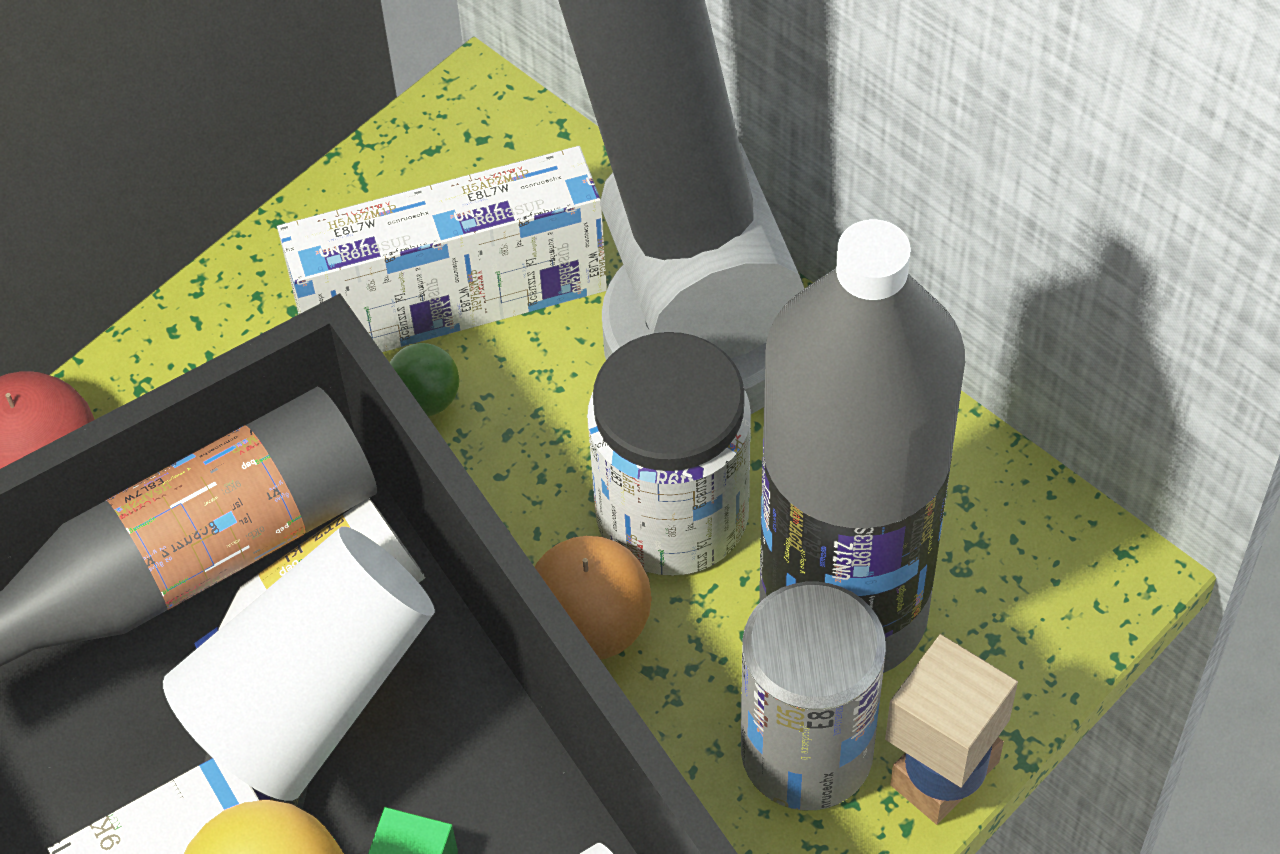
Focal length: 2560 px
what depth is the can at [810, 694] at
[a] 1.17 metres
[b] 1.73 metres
a
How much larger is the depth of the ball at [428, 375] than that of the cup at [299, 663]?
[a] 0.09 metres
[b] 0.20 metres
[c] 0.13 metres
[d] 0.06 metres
b
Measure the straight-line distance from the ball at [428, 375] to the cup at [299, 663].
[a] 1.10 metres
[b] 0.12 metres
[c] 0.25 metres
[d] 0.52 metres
c
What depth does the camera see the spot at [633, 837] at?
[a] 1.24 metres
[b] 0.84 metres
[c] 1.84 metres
a
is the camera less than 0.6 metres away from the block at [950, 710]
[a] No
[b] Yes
a
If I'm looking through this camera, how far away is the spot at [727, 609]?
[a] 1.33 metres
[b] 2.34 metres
a
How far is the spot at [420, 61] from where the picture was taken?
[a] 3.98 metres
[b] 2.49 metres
b
